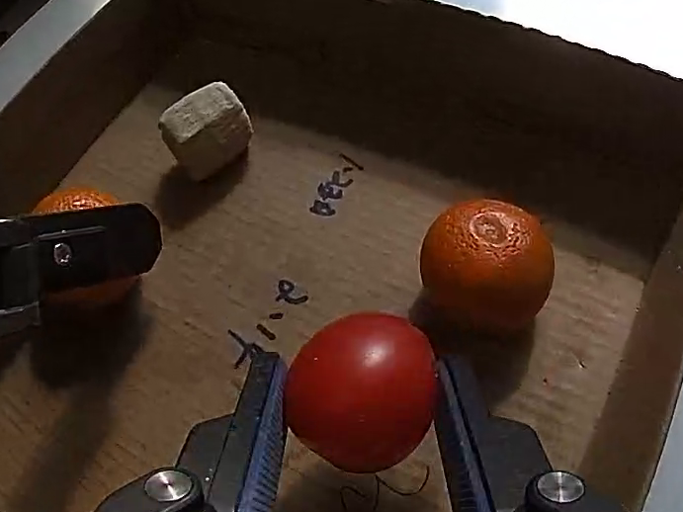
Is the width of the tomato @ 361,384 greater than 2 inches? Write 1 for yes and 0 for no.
0

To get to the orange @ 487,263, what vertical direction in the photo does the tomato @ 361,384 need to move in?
up

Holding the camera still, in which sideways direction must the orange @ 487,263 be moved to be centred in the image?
left

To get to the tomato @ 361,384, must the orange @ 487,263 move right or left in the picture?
left

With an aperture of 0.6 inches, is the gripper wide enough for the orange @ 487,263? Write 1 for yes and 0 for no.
0

